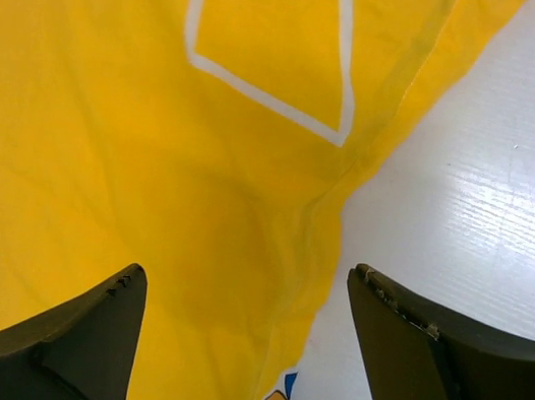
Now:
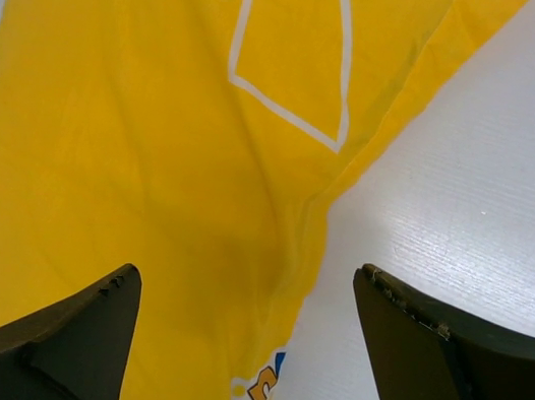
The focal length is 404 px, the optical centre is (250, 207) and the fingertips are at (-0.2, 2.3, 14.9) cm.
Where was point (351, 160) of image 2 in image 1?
[364, 150]
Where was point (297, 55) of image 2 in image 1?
[277, 18]
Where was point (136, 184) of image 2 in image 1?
[103, 192]
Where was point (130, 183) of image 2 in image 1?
[97, 190]
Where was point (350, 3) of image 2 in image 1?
out of view
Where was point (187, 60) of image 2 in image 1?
[145, 36]
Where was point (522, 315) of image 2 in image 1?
out of view
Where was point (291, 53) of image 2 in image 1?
[268, 16]
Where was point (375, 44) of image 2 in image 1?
out of view
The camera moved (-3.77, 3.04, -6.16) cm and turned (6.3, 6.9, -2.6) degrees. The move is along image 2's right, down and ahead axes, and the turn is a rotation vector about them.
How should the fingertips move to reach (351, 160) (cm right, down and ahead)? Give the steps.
In image 1: (364, 150)
Lens distortion: small
With the camera's turn undone = (364, 150) rotated by (-6.3, -6.9, 2.6) degrees = (314, 200)
Disparity in y = 200 - 160 = 40 px
Pixels from centre = 200 - 207 = -7 px
Depth = (focal length · move down - pixels from centre · move ahead) / disparity = (404 · 3.04 - (-7) · (-6.16)) / 40 = (1228.16 - 43.12) / 40 = 1185.04 / 40 = 29.6 cm
Right of the camera = (x - centre x) · depth / focal length = (351 - 250) · 29.6 / 404 = 7.4 cm
Down from the camera = (y - centre y) · depth / focal length = (160 - 207) · 29.6 / 404 = -3.4 cm
From the fingertips = (right, down, depth) - fingertips = (7.4, -3.4, 29.6) - (-0.2, 2.3, 14.9) = (7.6, -5.7, 14.7) cm
Would closing now pinch that exact spot? no
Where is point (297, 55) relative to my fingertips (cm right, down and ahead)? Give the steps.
In image 1: (277, 18)
Lens distortion: small
With the camera's turn undone = (277, 18) rotated by (-6.3, -6.9, 2.6) degrees = (235, 70)
Disparity in x = 235 - 297 = -62 px
Pixels from centre = 235 - 250 = -15 px
Depth = (focal length · move right - pixels from centre · move ahead) / disparity = (404 · (-3.77) - (-15) · (-6.16)) / (-62) = (-1523.08 - 92.4) / (-62) = -1615.48 / (-62) = 26.1 cm
Right of the camera = (x - centre x) · depth / focal length = (297 - 250) · 26.1 / 404 = 3.0 cm
Down from the camera = (y - centre y) · depth / focal length = (55 - 207) · 26.1 / 404 = -9.8 cm
From the fingertips = (right, down, depth) - fingertips = (3.0, -9.8, 26.1) - (-0.2, 2.3, 14.9) = (3.2, -12.1, 11.2) cm
Would closing now pinch that exact spot? no
